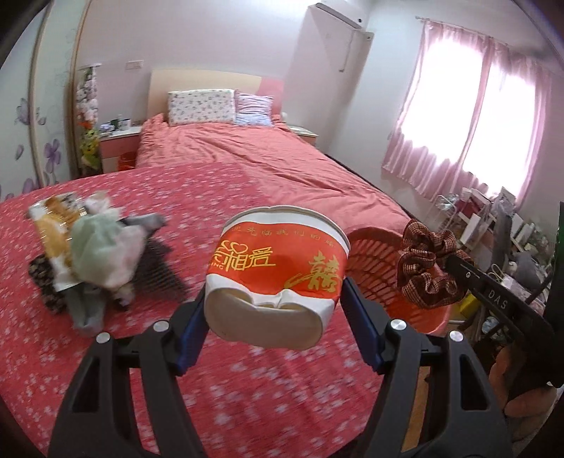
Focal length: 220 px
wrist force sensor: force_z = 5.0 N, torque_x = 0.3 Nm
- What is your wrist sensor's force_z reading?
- My wrist sensor's force_z reading is 5.0 N.
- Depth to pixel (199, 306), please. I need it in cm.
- Estimated at 9 centimeters.
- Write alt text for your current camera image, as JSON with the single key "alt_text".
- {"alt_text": "A robot's black gripper in front of a round orange-red container with a white rim, above a red patterned bedspread, with a second gripper at the right holding a dark brown gathered fabric item."}
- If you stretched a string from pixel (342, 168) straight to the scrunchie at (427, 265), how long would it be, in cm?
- Around 148 centimeters, point to point.
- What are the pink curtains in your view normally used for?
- Covering the window
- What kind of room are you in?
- A bedroom
